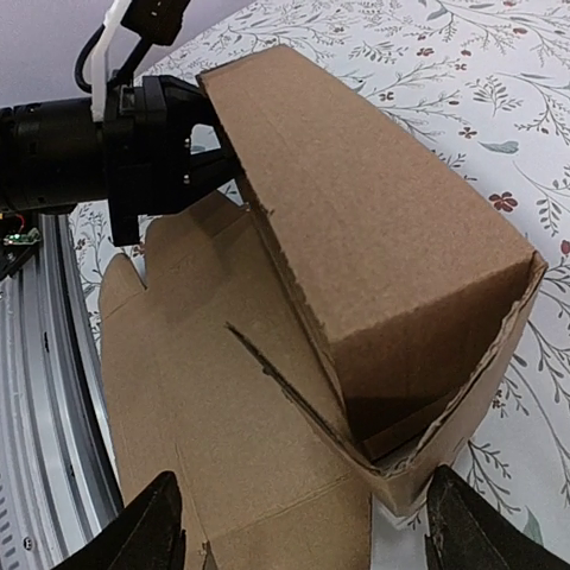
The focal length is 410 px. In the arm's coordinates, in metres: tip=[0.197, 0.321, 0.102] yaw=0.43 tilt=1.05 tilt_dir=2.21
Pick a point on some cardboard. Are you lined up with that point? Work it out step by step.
Cardboard: at (274, 501)
Going straight down, the gripper lands at: (367, 498)
Offset right in the picture ≈ -0.045 m
Offset up in the picture ≈ 0.001 m
Picture right, in the arm's axes = (cos(yaw), sin(yaw)) = (cos(0.43), sin(0.43)) = (0.909, 0.417)
Picture up, in the arm's axes = (-sin(yaw), cos(yaw)) = (-0.417, 0.909)
Move = offset right * picture right + offset up * picture up = -0.045 * (0.909, 0.417) + 0.001 * (-0.417, 0.909) = (-0.041, -0.018) m
Target = tip + move = (0.197, 0.321) + (-0.041, -0.018) = (0.156, 0.303) m
Distance to move = sqrt((-0.041)^2 + (-0.018)^2) = 0.045 m
Lined up (within 0.02 m)? 0.045 >= 0.02, so no
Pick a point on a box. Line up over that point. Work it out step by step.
Box: at (404, 272)
Going straight down, the gripper lands at: (367, 498)
Offset right in the picture ≈ 0.035 m
Offset up in the picture ≈ 0.037 m
Picture right, in the arm's axes = (cos(yaw), sin(yaw)) = (cos(0.43), sin(0.43)) = (0.909, 0.417)
Picture up, in the arm's axes = (-sin(yaw), cos(yaw)) = (-0.417, 0.909)
Move = offset right * picture right + offset up * picture up = 0.035 * (0.909, 0.417) + 0.037 * (-0.417, 0.909) = (0.016, 0.048) m
Target = tip + move = (0.197, 0.321) + (0.016, 0.048) = (0.213, 0.369) m
Distance to move = sqrt(0.016^2 + 0.048^2) = 0.051 m
Lined up to begin with (within 0.02 m)? 0.051 >= 0.02, so no
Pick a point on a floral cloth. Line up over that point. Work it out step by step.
Floral cloth: at (543, 100)
Going straight down, the gripper lands at: (367, 498)
Offset right in the picture ≈ 0.169 m
Offset up in the picture ≈ 0.244 m
Picture right, in the arm's axes = (cos(yaw), sin(yaw)) = (cos(0.43), sin(0.43)) = (0.909, 0.417)
Picture up, in the arm's axes = (-sin(yaw), cos(yaw)) = (-0.417, 0.909)
Move = offset right * picture right + offset up * picture up = 0.169 * (0.909, 0.417) + 0.244 * (-0.417, 0.909) = (0.052, 0.292) m
Target = tip + move = (0.197, 0.321) + (0.052, 0.292) = (0.249, 0.613) m
Distance to move = sqrt(0.052^2 + 0.292^2) = 0.297 m
Lined up to begin with (within 0.02 m)? 0.297 >= 0.02, so no
